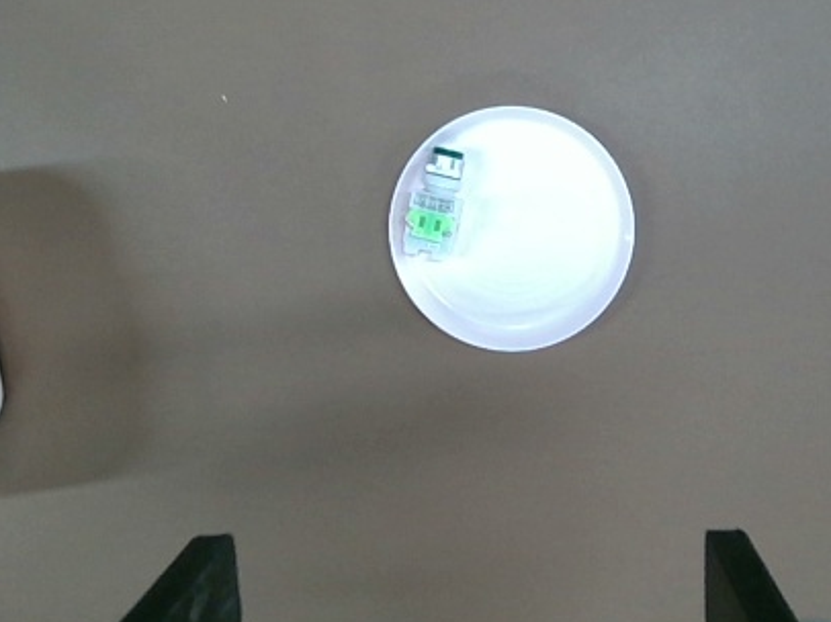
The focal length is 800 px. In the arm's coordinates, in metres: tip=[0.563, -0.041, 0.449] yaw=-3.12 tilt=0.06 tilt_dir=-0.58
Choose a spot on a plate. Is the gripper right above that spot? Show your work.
Plate: pixel (535, 267)
Where the gripper would land: (534, 288)
Offset right in the image: about 0.000 m
Offset up in the image: about 0.017 m
Image right, in the arm's axes = (cos(yaw), sin(yaw)) = (cos(-3.12), sin(-3.12)) = (-1.000, -0.022)
Image up, in the arm's axes = (-sin(yaw), cos(yaw)) = (0.022, -1.000)
Move = offset right * image right + offset up * image up = 0.000 * (-1.000, -0.022) + 0.017 * (0.022, -1.000) = (0.000, -0.017) m
Goal = tip + move = (0.563, -0.041) + (0.000, -0.017) = (0.563, -0.058) m
Distance to move = sqrt(0.000^2 + (-0.017)^2) = 0.017 m
Lined up (within 0.02 m)? 0.017 < 0.02, so yes
